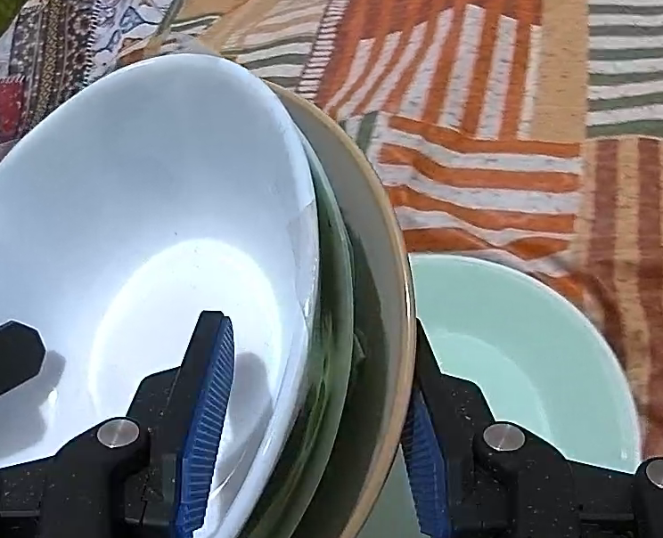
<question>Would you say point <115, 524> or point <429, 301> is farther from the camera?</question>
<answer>point <429, 301></answer>
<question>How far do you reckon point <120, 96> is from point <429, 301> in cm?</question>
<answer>16.9</answer>
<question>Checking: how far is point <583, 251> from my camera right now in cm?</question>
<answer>23.2</answer>
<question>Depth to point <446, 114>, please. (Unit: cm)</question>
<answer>31.2</answer>
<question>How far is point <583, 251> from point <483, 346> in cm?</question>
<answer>6.2</answer>
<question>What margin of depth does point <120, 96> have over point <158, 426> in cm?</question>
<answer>5.2</answer>
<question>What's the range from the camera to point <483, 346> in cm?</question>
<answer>23.7</answer>
